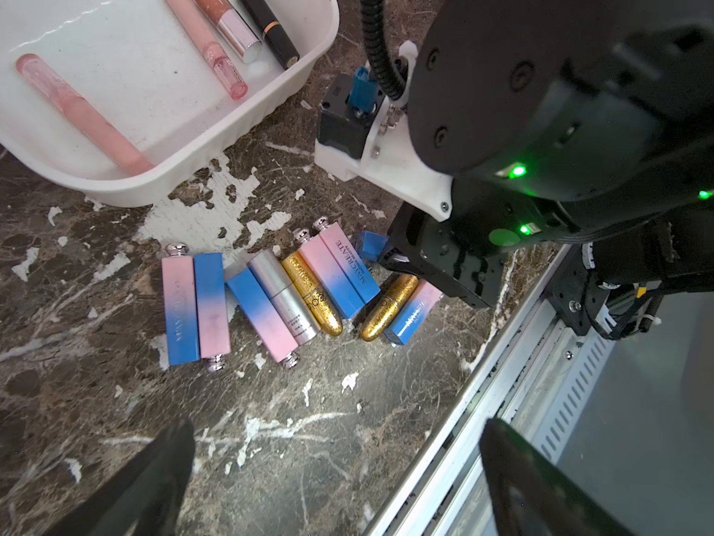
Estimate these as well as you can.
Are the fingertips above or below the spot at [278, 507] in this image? above
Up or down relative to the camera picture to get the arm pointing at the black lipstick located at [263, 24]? up
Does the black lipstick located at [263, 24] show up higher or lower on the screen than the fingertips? higher
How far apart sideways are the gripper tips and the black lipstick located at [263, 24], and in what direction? left 6.6cm
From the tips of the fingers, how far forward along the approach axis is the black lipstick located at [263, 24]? 27.3cm
